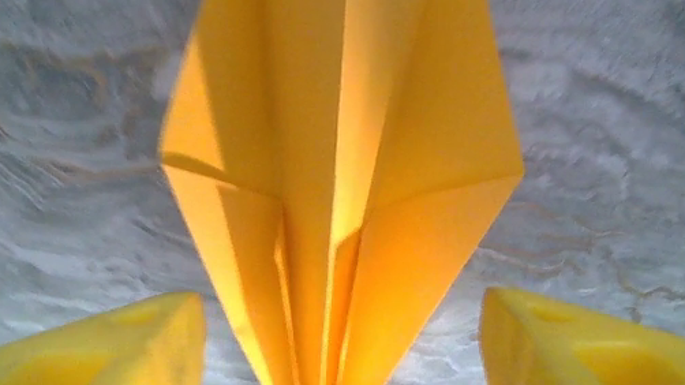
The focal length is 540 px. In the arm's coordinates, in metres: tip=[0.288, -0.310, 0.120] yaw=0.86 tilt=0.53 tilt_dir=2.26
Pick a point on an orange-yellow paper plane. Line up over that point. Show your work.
Orange-yellow paper plane: at (340, 150)
Spot straight below the gripper: (318, 248)
Offset right in the image ≈ 0.007 m
Offset up in the image ≈ 0.031 m
Image right, in the arm's axes = (cos(yaw), sin(yaw)) = (cos(0.86), sin(0.86)) = (0.652, 0.758)
Image up, in the arm's axes = (-sin(yaw), cos(yaw)) = (-0.758, 0.652)
Move = offset right * image right + offset up * image up = 0.007 * (0.652, 0.758) + 0.031 * (-0.758, 0.652) = (-0.019, 0.026) m
New position = tip + move = (0.288, -0.310) + (-0.019, 0.026) = (0.269, -0.284) m
Distance to move = sqrt((-0.019)^2 + 0.026^2) = 0.032 m
Lined up to begin with (within 0.02 m)? 0.032 >= 0.02, so no
